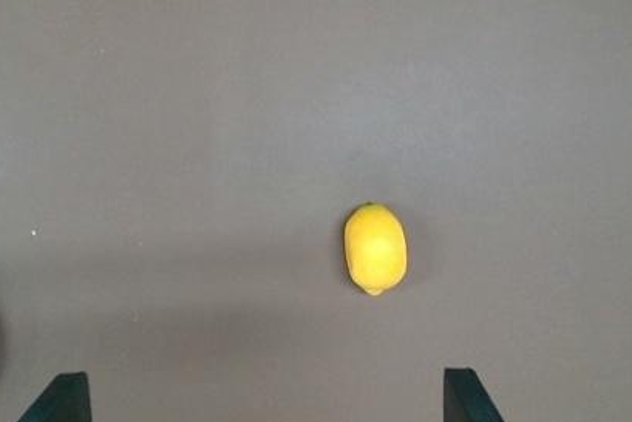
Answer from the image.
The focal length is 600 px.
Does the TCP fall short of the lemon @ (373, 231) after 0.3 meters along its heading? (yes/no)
Yes

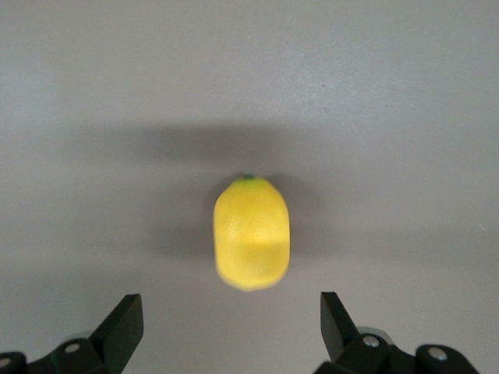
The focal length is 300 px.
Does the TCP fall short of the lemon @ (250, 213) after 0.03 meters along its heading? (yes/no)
Yes

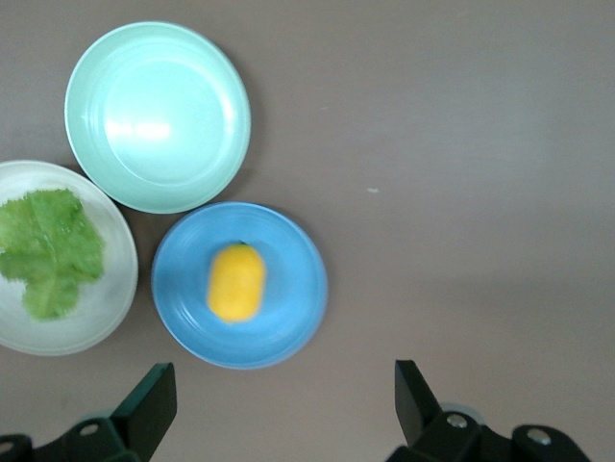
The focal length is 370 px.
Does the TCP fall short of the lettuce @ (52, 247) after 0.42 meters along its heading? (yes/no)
No

